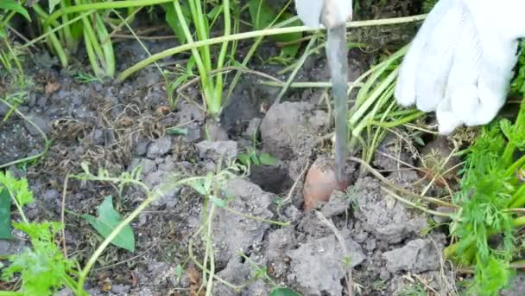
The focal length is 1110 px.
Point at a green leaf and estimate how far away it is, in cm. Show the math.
Pixel: (110, 224)
Endpoints: (98, 209), (134, 251)
Apparent size = sqrt((134 - 98)**2 + (251 - 209)**2) = 55 px
Physical size ~ 4.7 cm
Depth = focal length * physical size / apparent size = 1110 * 4.7 / 55 = 94.9 cm
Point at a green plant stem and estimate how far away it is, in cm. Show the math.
Pixel: (252, 35)
Endpoints: (117, 77), (426, 15)
Apparent size = sqrt((426 - 117)**2 + (77 - 15)**2) = 315 px
Physical size ~ 29.8 cm
Depth = focal length * physical size / apparent size = 1110 * 29.8 / 315 = 105.0 cm
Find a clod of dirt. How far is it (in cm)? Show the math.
Pixel: (239, 225)
Endpoints: (222, 264), (255, 184)
Apparent size = sqrt((255 - 222)**2 + (264 - 184)**2) = 87 px
Physical size ~ 7.3 cm
Depth = focal length * physical size / apparent size = 1110 * 7.3 / 87 = 93.1 cm
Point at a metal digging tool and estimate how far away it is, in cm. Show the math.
Pixel: (338, 95)
Endpoints: (337, 26), (342, 189)
Apparent size = sqrt((342 - 337)**2 + (189 - 26)**2) = 163 px
Physical size ~ 13.0 cm
Depth = focal length * physical size / apparent size = 1110 * 13.0 / 163 = 88.5 cm
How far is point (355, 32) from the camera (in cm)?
104.8
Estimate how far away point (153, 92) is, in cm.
105.3
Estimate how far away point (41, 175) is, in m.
0.994
